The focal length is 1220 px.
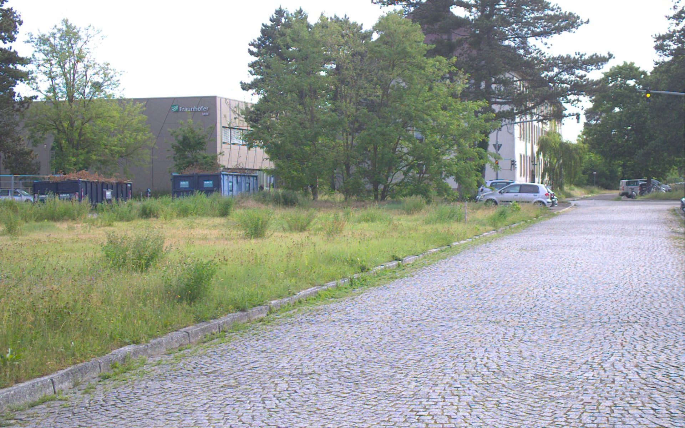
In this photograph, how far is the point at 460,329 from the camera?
12710mm

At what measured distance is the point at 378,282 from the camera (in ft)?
65.4

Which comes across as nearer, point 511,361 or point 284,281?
point 511,361

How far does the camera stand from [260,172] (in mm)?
61805

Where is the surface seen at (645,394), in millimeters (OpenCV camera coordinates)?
(2190, 1315, 8768)

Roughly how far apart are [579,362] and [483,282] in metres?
8.28

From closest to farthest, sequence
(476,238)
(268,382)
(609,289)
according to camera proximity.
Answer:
(268,382), (609,289), (476,238)

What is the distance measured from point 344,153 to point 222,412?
2047 inches

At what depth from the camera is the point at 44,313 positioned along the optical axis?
11491 mm

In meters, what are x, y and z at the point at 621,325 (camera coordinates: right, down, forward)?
(2.99, 1.23, 13.02)

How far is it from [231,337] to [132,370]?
8.04ft

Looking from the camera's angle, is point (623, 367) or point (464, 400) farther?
point (623, 367)

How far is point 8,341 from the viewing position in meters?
10.1

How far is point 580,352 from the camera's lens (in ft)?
35.4

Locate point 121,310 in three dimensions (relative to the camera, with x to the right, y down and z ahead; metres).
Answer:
(-2.23, 1.02, 12.50)

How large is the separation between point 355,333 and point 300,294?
13.4 feet

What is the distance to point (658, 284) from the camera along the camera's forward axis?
17.6 m

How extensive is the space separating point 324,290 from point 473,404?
9234 millimetres

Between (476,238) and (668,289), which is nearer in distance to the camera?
(668,289)

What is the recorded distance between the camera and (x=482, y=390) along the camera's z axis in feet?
29.4

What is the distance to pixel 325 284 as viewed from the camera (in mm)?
18105

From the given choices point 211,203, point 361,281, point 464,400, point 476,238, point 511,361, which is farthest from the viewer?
point 211,203

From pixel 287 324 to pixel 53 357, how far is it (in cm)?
412
